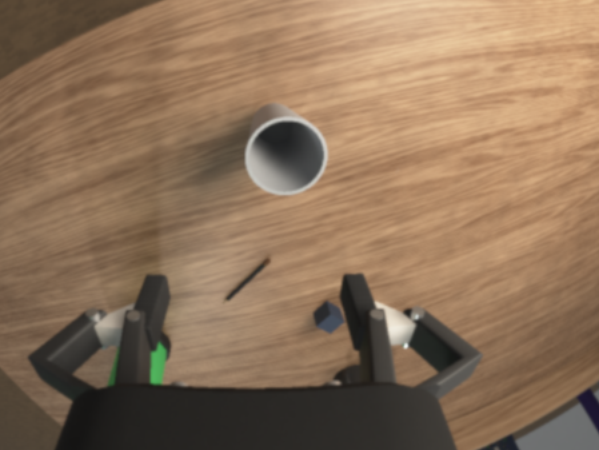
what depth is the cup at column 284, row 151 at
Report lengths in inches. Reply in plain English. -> The depth at the cup at column 284, row 151 is 15 in.
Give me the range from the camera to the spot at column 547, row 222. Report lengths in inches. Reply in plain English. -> Measured from the camera, the spot at column 547, row 222 is 21 in away.
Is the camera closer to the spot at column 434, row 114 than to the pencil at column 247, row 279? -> Yep.
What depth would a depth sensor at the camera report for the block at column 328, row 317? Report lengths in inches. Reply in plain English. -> The camera's distance to the block at column 328, row 317 comes out to 20 in.
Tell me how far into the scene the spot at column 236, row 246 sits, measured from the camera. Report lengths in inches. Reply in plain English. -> Relative to the camera, the spot at column 236, row 246 sits at a depth of 18 in.
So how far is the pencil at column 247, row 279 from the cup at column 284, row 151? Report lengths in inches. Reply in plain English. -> The distance separating the pencil at column 247, row 279 and the cup at column 284, row 151 is roughly 8 in.
